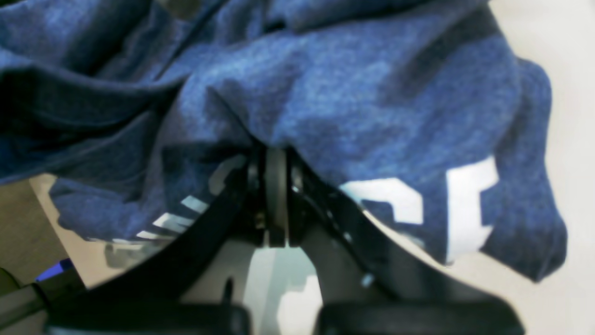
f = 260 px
> Is the gap between the camera and the surface at (569, 218) smaller than 0.3m?
yes
> Camera distance of the surface at (279, 316)? Roughly is fine.
0.16m
> Report the point-to-point distance between the surface at (569, 218) and the surface at (307, 279). Roughly is fine.
0.15m
> Depth reading at the surface at (257, 283)? Roughly is fine.
0.16m
> please estimate depth for the surface at (526, 297)
Roughly is fine.
0.14m
> Determine the distance from the surface at (279, 316) to the surface at (580, 22). Roughly is fine.
0.24m
> Find the distance between the surface at (561, 310) and the camera. Roughly is fine.
0.14m
> The surface at (580, 22) — depth? Roughly is fine.
0.14m
